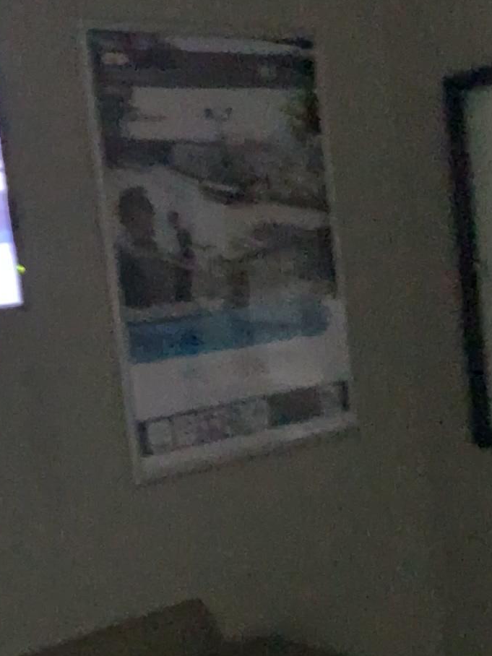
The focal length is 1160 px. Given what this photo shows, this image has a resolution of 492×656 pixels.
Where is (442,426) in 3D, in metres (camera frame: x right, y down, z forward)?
(0.63, 0.32, 3.73)

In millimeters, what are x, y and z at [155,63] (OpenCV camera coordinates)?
(-246, -717, 3195)

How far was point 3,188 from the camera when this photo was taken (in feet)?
9.28

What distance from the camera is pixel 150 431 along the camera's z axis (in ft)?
10.3

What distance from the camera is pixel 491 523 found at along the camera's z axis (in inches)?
143

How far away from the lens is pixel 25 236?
2.88 metres

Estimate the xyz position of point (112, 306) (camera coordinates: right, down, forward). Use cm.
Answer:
(-35, -5, 306)

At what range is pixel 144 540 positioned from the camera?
122 inches

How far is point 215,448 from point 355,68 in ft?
4.21

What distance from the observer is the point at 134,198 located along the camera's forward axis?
10.3 ft

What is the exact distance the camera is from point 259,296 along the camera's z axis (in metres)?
3.40

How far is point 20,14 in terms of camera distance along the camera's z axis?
9.54 feet

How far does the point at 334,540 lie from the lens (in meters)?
3.59
